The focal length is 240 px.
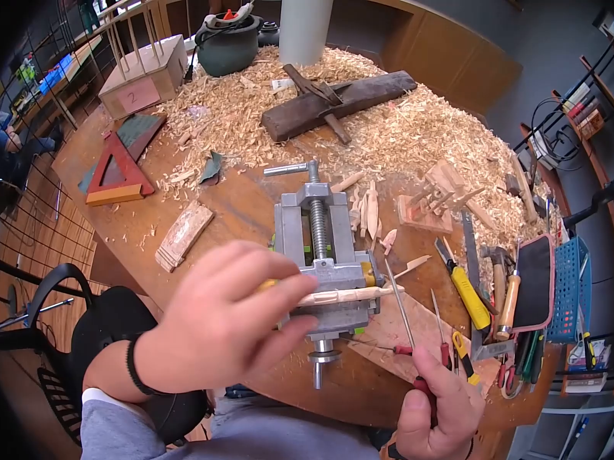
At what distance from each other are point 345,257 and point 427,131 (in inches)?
15.49

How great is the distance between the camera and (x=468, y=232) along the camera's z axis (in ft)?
1.275

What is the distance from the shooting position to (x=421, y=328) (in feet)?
1.011

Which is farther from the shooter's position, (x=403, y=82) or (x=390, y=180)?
(x=403, y=82)

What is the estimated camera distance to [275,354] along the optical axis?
14.9cm

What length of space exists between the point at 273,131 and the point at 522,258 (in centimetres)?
56.2

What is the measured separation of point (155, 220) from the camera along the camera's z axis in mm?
346

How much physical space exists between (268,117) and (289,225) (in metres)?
0.242

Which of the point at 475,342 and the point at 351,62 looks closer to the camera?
the point at 475,342

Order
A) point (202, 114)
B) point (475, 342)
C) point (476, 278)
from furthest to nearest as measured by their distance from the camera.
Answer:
point (202, 114)
point (476, 278)
point (475, 342)

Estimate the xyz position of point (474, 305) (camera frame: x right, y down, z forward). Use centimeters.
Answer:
(28.5, 13.1, 31.6)

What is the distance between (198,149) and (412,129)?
42.8cm

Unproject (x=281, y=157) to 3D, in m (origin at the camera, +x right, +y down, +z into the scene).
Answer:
(-0.046, -0.128, 0.404)

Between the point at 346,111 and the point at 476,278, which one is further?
the point at 346,111

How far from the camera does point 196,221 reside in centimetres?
34.2

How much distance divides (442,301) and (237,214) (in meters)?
0.369

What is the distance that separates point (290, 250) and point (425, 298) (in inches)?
9.80

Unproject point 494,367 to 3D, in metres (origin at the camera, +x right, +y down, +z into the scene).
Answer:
(0.355, 0.268, 0.287)

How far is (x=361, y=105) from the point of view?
1.537 ft

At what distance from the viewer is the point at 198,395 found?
43.0 cm

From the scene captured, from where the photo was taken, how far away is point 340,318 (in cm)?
20.5

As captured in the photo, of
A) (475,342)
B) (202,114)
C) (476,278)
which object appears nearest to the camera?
(475,342)

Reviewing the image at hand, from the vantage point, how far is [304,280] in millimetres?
159
